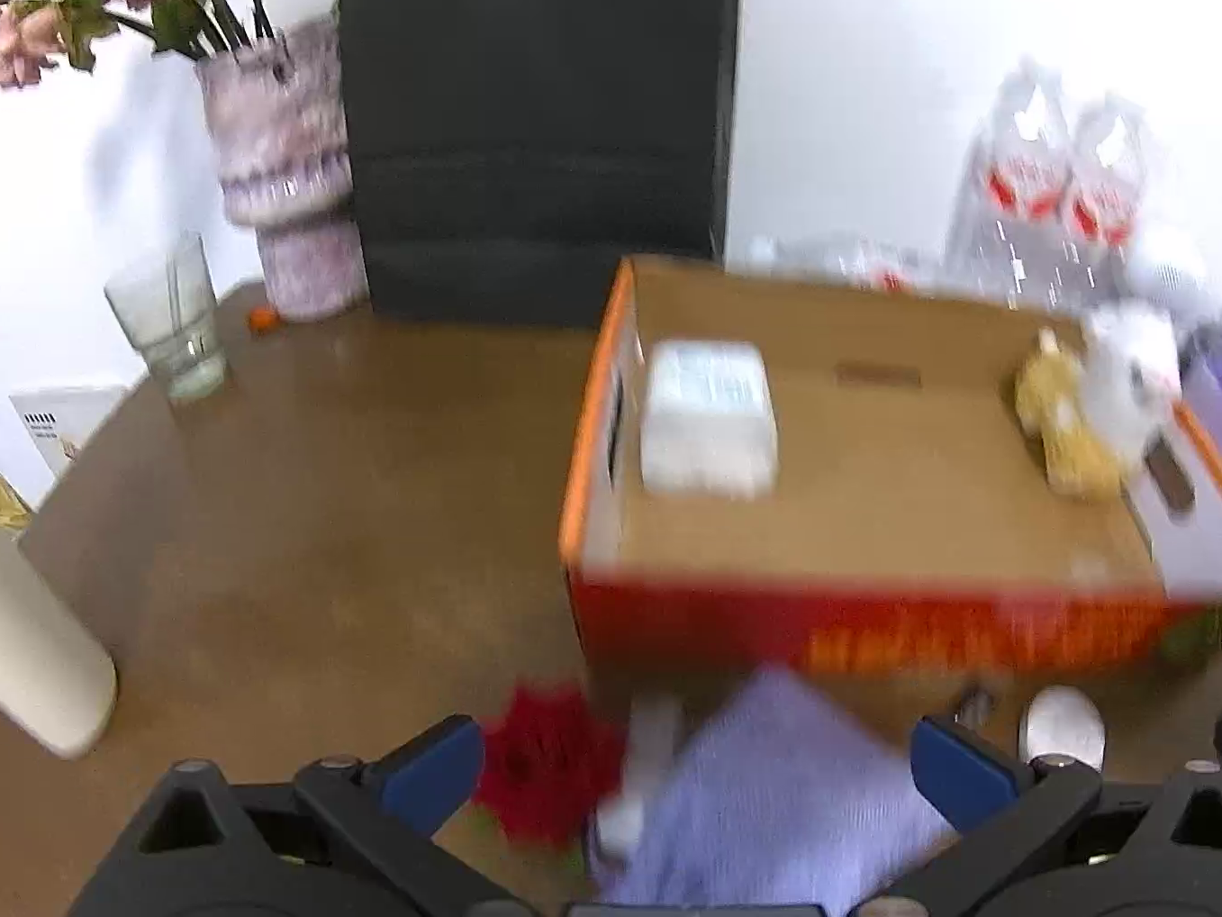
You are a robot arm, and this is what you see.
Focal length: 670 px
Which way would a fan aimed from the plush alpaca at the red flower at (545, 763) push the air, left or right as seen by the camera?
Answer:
left
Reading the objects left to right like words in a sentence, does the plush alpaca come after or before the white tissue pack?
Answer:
after
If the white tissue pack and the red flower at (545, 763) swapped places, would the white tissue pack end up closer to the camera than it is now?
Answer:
yes
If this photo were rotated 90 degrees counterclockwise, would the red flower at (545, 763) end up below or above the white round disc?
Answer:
below
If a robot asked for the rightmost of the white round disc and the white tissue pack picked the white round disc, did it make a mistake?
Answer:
no
